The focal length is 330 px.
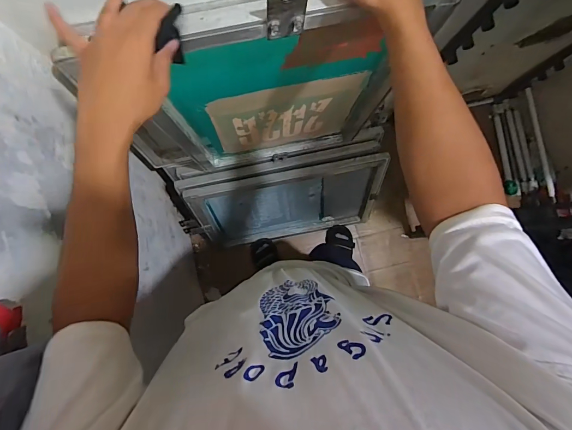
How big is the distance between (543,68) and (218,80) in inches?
49.81

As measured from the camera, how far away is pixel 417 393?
0.234 m

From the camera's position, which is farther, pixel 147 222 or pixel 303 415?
pixel 147 222

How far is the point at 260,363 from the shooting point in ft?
1.002

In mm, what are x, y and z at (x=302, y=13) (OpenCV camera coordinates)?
(18, -227, 366)

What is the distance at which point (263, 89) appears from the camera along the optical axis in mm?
613

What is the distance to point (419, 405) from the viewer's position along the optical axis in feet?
0.738

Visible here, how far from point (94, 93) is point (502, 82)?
4.953ft

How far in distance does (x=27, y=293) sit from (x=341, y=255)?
1.133 metres

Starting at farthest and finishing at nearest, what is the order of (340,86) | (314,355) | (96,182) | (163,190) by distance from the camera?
(163,190) > (340,86) > (96,182) > (314,355)

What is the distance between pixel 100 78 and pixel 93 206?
0.127m

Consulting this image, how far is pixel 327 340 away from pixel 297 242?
1163 millimetres

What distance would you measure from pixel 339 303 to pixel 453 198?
0.534 feet

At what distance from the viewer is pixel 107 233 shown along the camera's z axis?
35.6 cm

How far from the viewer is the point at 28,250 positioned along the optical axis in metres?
0.491

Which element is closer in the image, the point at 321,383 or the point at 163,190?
the point at 321,383

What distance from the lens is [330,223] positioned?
4.693 ft

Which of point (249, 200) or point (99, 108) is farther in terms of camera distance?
point (249, 200)

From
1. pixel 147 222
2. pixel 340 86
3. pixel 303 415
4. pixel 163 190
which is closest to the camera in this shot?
pixel 303 415

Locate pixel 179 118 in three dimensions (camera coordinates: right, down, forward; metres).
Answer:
(-0.205, -0.185, 0.629)

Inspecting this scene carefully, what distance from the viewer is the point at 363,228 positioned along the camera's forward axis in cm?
146.5

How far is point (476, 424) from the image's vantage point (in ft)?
0.686

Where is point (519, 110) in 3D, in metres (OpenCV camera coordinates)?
(1.014, -0.458, 1.443)
